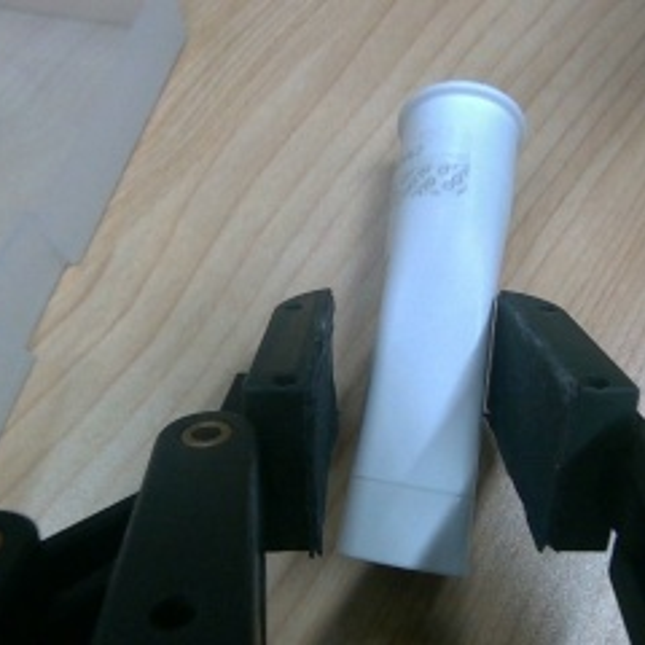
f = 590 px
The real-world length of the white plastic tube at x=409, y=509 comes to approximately 7.7 cm.
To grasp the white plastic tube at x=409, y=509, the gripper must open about 1.6 cm.
